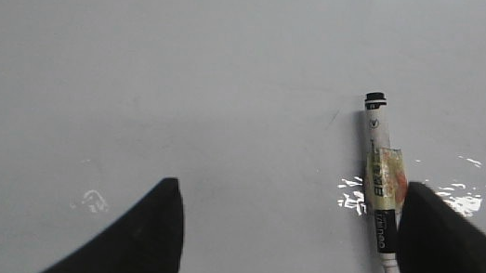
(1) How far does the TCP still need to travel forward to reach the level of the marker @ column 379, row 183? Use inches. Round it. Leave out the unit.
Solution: 7
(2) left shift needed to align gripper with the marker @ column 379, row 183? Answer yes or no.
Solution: No
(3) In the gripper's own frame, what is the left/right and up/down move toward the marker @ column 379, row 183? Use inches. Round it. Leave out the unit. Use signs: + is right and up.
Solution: 2, -4
